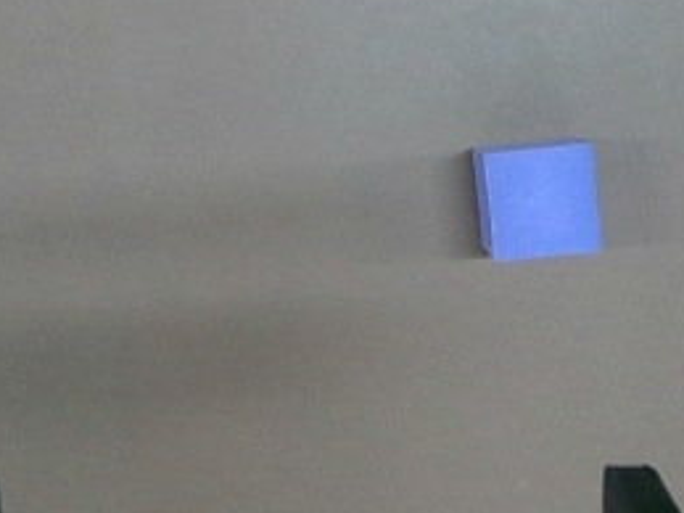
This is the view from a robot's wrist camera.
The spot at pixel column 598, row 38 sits 597 mm from the camera.
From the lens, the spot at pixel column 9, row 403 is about 640 mm away.
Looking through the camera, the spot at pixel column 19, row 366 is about 636 mm away.
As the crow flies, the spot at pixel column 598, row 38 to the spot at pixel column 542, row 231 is 130 mm.
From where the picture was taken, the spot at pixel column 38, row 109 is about 609 mm away.
